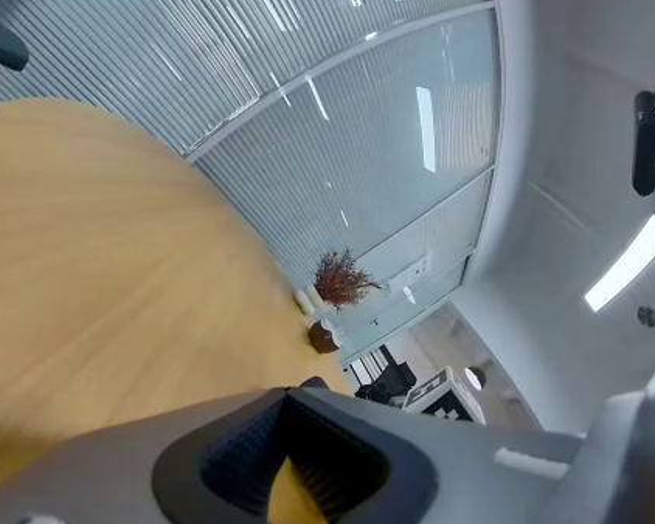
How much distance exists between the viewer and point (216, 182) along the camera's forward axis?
0.830 m

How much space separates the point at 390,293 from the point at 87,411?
2212 millimetres

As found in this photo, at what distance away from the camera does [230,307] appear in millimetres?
317

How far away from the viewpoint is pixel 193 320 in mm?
217

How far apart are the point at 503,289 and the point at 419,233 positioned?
2.266m

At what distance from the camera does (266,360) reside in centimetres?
31.8

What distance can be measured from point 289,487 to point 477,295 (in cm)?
355.0

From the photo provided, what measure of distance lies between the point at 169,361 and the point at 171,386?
0.073ft

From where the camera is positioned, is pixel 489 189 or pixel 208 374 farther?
pixel 489 189

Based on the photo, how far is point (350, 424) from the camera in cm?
7.2

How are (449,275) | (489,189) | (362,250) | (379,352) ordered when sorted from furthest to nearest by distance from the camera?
(379,352), (449,275), (489,189), (362,250)

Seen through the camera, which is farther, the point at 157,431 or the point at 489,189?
the point at 489,189

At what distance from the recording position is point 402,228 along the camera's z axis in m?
1.567

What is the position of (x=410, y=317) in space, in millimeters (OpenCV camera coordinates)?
(1043, 671, 2854)

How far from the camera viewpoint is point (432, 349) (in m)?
4.157

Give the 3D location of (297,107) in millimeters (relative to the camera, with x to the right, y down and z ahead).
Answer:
(-96, -579, 793)

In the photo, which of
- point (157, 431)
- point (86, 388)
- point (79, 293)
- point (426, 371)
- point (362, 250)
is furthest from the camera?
point (426, 371)

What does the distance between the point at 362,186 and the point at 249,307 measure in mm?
978

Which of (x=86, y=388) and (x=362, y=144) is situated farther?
(x=362, y=144)

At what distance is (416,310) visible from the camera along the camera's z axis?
2.805 m

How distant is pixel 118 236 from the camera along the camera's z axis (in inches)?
6.92

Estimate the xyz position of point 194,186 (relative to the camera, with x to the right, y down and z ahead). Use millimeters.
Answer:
(-310, -186, 493)

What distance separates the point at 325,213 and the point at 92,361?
3.764 feet
